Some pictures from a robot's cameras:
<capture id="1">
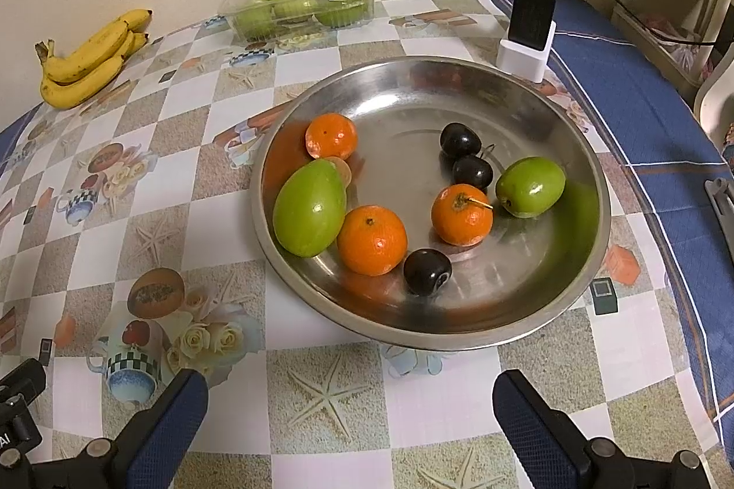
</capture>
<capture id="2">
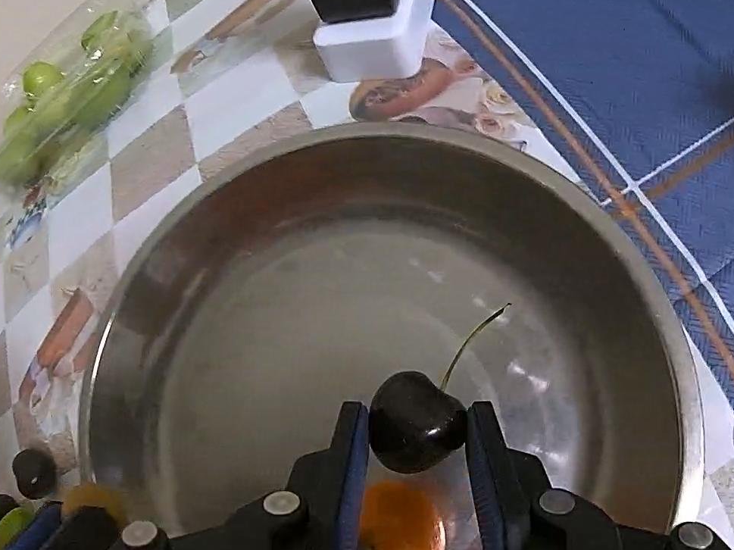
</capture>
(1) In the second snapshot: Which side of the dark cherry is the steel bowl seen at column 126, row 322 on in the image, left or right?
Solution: left
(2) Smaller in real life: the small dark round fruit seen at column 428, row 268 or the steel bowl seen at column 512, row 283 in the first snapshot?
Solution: small dark round fruit
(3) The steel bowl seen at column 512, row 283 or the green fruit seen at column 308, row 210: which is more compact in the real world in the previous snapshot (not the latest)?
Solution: green fruit
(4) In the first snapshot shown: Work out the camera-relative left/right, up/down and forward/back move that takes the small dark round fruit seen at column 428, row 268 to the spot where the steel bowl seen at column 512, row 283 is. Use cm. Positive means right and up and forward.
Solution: 5.7, -0.9, 1.0
